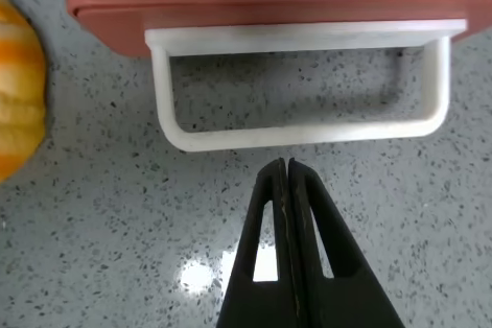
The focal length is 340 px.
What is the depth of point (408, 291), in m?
0.235
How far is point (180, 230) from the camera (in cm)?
21.0
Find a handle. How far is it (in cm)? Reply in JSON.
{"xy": [230, 40], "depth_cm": 14.9}
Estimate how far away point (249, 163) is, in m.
0.210
